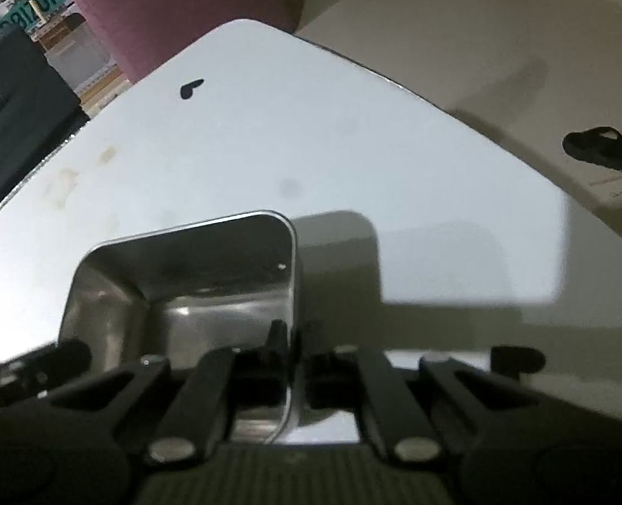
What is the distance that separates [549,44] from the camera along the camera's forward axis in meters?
1.229

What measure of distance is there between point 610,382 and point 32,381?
25.0 centimetres

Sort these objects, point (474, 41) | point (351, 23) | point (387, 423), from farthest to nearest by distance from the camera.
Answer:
1. point (351, 23)
2. point (474, 41)
3. point (387, 423)

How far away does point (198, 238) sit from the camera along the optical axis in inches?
7.25

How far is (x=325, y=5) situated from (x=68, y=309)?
2003 mm

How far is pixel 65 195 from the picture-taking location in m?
0.333

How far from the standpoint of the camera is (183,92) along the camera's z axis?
35.0cm

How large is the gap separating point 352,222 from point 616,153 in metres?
1.071

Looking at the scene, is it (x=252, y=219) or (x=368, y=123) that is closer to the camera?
(x=252, y=219)

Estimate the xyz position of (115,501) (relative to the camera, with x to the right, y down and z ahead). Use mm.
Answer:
(-25, 33, 43)

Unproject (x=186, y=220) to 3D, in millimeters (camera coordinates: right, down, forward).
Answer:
(-83, -21, 268)

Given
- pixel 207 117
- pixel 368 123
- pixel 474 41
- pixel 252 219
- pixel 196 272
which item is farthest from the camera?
pixel 474 41

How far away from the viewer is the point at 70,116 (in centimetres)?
73.4

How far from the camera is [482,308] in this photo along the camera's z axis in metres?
0.186

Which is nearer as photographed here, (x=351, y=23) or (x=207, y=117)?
(x=207, y=117)

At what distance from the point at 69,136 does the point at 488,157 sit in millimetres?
842

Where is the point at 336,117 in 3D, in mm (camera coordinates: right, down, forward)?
(18, -94, 276)

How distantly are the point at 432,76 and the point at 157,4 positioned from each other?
3.470 feet

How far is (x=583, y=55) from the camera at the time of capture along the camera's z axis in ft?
3.800

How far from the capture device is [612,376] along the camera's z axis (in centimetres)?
14.8

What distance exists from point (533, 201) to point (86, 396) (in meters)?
0.221

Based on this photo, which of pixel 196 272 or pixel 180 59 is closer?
pixel 196 272

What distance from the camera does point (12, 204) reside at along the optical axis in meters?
0.364
